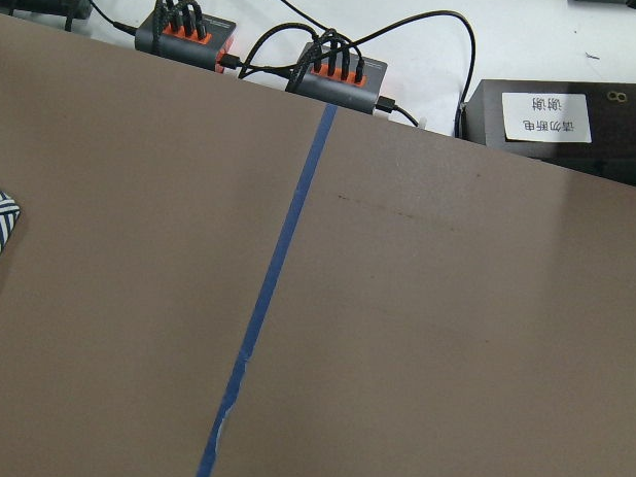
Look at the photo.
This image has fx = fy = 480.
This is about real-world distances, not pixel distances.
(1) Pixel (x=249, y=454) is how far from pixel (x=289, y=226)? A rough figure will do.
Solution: Looks like 175 mm.
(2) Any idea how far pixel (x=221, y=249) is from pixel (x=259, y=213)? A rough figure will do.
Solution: It comes to 42 mm.
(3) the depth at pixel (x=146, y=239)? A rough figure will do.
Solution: The depth is 386 mm.
